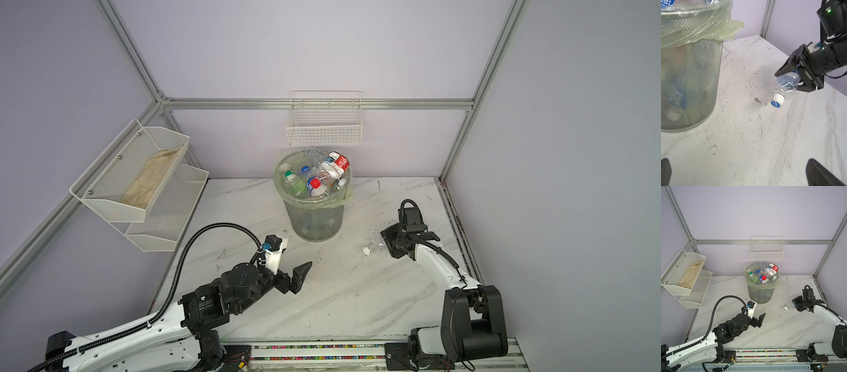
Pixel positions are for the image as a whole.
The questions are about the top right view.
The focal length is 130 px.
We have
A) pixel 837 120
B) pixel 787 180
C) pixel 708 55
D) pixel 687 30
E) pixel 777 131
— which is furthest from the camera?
pixel 837 120

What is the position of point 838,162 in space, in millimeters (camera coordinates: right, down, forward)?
(225, 176, 394)

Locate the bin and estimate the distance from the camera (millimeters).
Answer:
(668, 71), 207 millimeters

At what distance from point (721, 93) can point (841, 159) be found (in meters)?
0.397

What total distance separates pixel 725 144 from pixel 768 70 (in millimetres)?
369

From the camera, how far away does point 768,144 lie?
0.379 m

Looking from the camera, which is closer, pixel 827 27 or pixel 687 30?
pixel 687 30

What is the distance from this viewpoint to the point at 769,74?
1.948 ft

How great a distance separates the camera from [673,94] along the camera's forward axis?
0.802 ft

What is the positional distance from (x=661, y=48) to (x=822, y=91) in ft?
1.932

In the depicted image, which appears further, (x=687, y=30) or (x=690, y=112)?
(x=690, y=112)

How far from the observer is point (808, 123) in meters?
0.461

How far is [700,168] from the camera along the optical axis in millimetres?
300

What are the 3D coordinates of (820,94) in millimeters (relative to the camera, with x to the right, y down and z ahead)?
(263, 5, 575)

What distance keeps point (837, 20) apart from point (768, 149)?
0.315 meters

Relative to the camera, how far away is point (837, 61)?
30.3 cm

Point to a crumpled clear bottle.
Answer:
(784, 87)

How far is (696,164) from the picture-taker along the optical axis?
0.992ft

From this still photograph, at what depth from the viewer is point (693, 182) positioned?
28.0 cm
